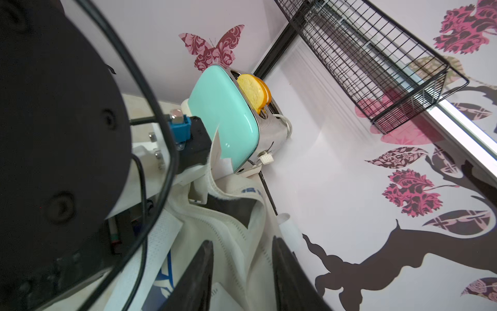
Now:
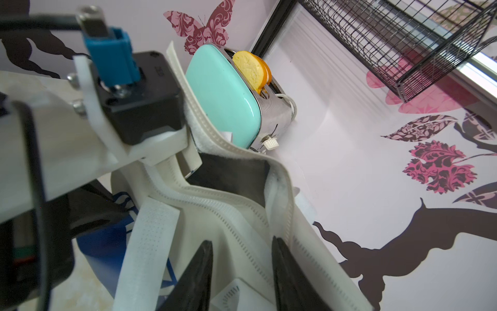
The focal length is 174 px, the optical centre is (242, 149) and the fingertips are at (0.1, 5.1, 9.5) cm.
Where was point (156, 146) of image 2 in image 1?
[190, 174]
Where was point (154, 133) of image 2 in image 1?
[191, 167]
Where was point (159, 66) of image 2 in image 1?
[199, 128]
